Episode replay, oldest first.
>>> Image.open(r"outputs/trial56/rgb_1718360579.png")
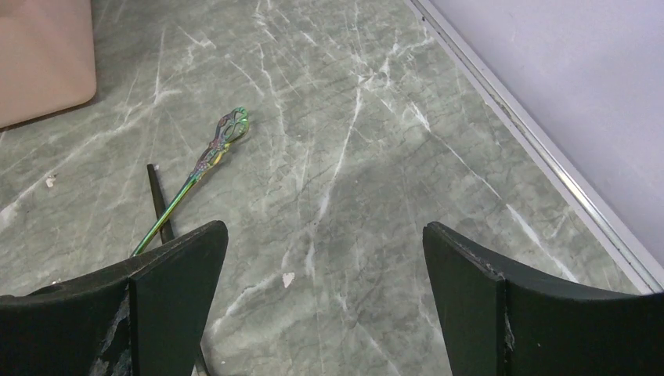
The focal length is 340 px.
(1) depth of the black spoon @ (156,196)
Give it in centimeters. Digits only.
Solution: 23.6
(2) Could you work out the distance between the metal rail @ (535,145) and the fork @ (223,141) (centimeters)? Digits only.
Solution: 23.6
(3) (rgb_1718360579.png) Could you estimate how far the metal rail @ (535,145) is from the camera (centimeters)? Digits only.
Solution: 25.8
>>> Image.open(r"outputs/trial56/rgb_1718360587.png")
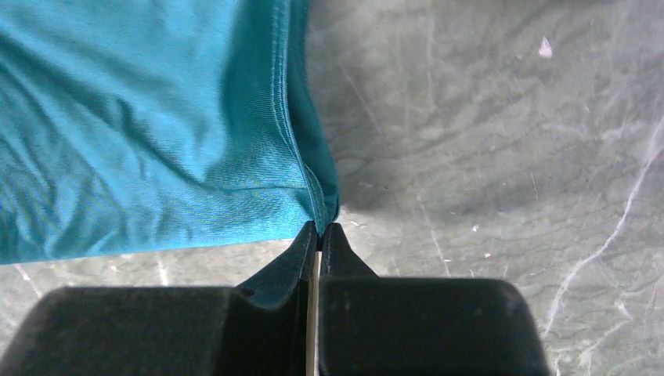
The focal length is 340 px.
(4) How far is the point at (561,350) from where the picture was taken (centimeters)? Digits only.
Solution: 16.8
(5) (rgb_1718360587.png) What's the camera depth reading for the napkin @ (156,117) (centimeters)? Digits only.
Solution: 16.5
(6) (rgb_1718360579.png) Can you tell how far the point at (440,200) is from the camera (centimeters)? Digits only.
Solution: 23.6
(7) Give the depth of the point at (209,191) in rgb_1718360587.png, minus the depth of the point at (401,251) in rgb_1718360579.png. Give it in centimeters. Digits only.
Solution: -4.1
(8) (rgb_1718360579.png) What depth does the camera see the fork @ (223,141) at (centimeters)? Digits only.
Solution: 25.0
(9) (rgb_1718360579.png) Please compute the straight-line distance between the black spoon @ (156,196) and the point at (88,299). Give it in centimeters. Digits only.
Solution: 18.4
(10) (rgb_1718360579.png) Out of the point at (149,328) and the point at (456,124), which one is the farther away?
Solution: point at (456,124)
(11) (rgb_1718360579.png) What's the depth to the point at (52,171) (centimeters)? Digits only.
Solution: 25.2
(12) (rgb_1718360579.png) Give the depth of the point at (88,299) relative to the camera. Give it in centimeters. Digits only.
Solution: 6.9
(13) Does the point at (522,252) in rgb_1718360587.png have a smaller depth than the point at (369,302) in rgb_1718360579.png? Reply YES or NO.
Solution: YES
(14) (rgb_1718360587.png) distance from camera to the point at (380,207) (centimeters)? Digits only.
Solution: 15.9
